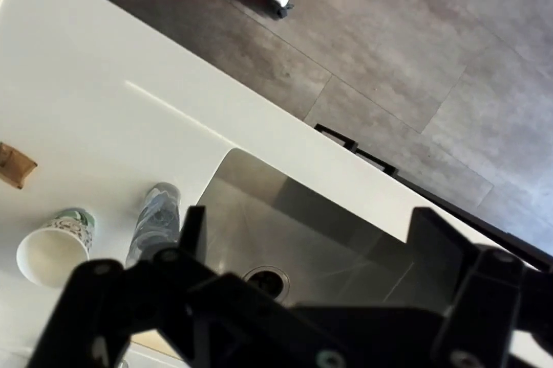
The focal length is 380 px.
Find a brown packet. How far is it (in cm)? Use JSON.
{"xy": [12, 166], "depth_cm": 54.4}
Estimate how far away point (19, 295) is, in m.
0.616
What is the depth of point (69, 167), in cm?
55.9
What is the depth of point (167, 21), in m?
1.319
